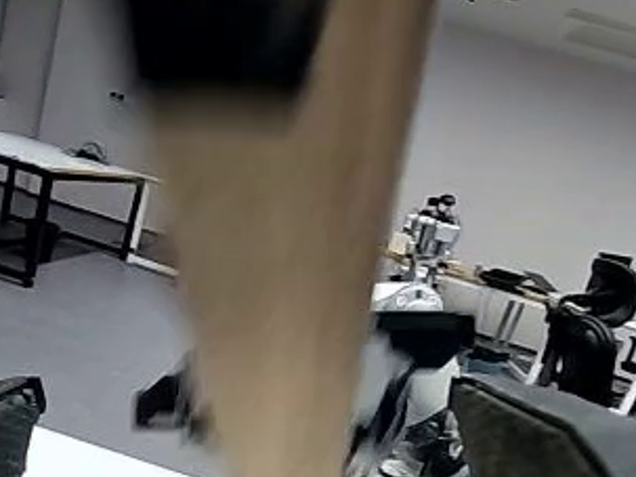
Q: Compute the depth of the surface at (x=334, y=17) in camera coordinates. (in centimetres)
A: 9.4
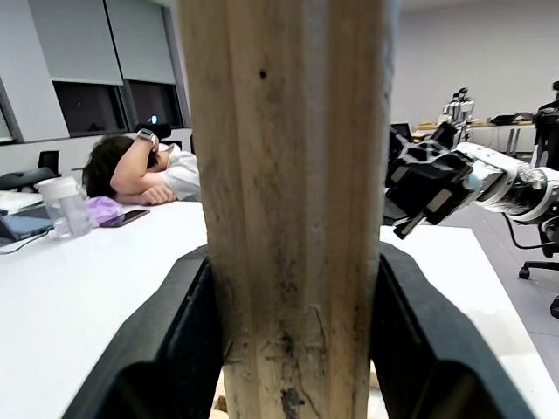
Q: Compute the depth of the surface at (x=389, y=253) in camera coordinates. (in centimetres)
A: 7.3
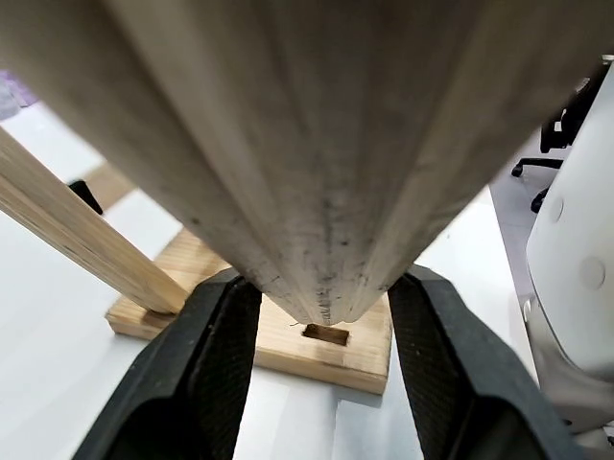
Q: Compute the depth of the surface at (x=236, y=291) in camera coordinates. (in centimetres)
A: 7.3
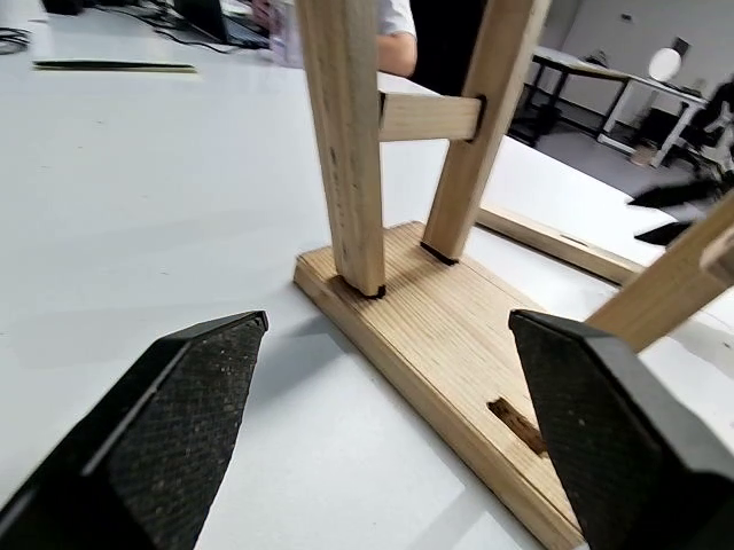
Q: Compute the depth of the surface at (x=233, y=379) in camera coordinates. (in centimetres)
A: 8.2
